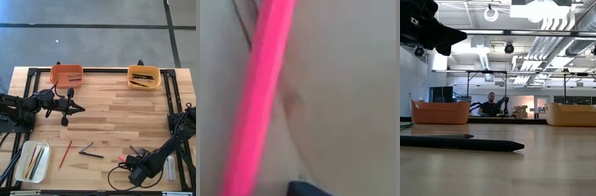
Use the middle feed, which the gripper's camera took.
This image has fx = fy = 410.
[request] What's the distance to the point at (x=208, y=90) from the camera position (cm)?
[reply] It's 9.6 cm away.
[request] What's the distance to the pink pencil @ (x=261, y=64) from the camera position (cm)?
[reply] It's 9.5 cm away.
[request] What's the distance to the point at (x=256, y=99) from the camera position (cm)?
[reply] It's 9.6 cm away.
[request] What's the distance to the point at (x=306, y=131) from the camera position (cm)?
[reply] It's 10.1 cm away.
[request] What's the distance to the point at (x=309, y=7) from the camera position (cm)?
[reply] It's 9.7 cm away.
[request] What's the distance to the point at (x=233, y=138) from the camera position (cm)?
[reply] It's 9.9 cm away.
